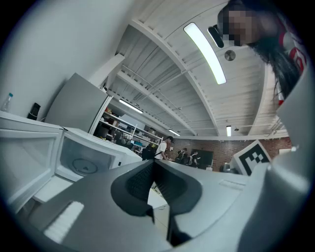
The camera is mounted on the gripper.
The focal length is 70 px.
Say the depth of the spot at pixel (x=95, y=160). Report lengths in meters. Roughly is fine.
Roughly 0.44 meters from the viewpoint.
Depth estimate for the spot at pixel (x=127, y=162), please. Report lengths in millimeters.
The spot at pixel (x=127, y=162) sits about 341 millimeters away.
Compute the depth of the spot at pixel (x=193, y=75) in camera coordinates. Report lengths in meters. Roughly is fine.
The spot at pixel (x=193, y=75) sits about 1.52 meters away.
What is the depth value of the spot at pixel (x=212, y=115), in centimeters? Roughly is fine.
That's 235 centimeters.
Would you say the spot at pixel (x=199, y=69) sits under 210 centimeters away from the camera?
Yes
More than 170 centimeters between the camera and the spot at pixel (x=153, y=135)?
Yes
